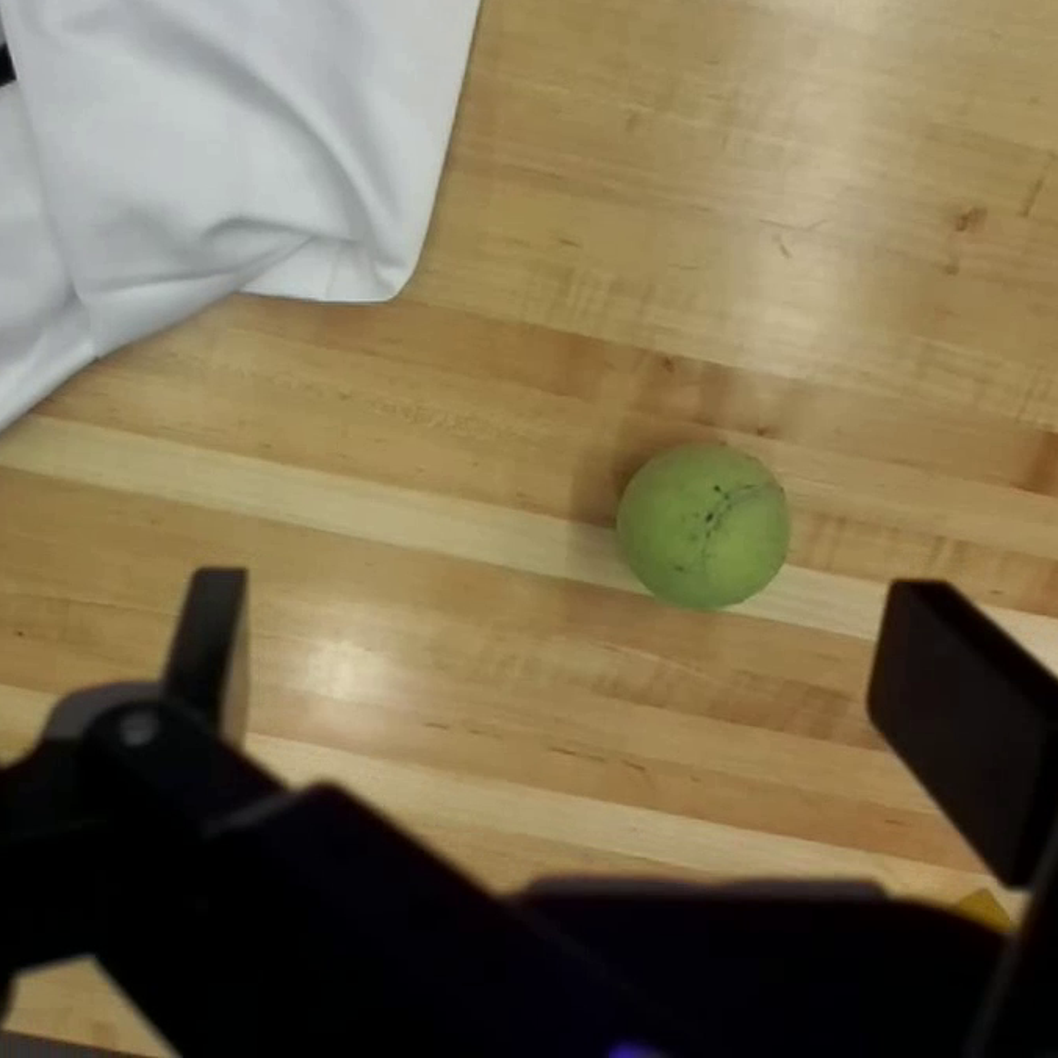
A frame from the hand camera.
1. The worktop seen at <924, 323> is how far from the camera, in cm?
About 45.6 cm.
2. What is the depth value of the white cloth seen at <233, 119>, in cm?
I'd say 40.8 cm.
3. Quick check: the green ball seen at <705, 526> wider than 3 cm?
yes
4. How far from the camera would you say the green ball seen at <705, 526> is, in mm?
Its depth is about 426 mm.
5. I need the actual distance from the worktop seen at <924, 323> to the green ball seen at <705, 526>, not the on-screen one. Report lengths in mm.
About 129 mm.
